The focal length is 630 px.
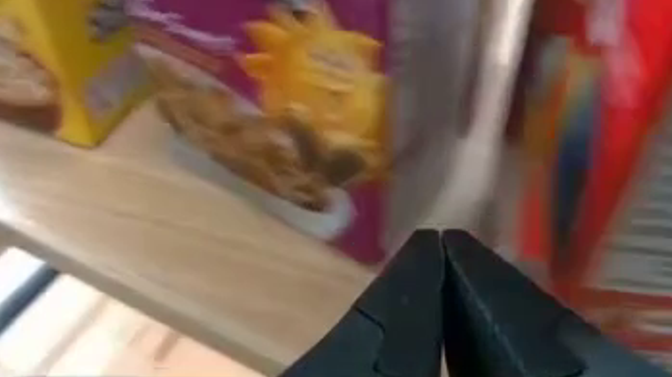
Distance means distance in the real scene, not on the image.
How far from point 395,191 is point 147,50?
0.072m

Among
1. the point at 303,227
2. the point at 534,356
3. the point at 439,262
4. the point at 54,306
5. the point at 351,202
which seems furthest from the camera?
the point at 54,306

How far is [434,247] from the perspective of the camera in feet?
0.317

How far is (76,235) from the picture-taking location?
174 millimetres

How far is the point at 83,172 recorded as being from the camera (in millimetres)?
189

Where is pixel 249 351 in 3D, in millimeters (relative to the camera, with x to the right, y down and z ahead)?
(-20, 38, 152)

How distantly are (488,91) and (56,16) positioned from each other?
0.138m

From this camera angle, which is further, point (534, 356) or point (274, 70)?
point (274, 70)

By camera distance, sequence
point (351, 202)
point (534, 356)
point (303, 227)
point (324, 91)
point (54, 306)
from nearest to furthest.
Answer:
point (534, 356)
point (324, 91)
point (351, 202)
point (303, 227)
point (54, 306)

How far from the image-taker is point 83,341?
323 mm

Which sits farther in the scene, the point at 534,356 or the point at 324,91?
the point at 324,91

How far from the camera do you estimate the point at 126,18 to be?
184mm

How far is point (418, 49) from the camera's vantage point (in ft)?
0.393

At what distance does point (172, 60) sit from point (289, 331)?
0.071 metres

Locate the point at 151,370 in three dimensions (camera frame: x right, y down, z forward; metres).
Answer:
(-0.088, 0.087, 0.312)

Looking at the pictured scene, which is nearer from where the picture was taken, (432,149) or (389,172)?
(389,172)

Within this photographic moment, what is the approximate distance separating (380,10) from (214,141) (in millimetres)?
74

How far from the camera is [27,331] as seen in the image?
32.8 cm

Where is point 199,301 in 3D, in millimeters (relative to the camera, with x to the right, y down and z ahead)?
(-33, 28, 159)

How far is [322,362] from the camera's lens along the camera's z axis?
63mm

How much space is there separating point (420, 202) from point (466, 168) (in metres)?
0.035

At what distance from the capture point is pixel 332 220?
156 mm

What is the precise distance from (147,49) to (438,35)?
0.246ft
